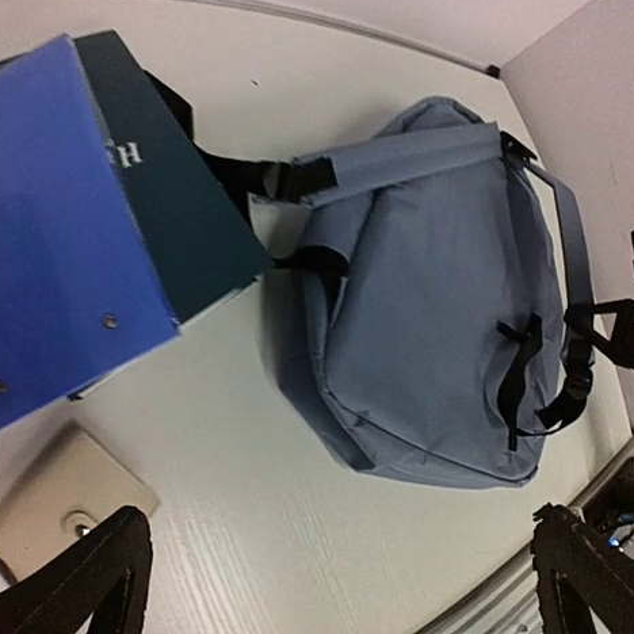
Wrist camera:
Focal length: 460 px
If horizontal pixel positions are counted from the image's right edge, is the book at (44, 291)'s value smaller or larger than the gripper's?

larger

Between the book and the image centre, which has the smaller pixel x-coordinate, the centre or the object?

the object

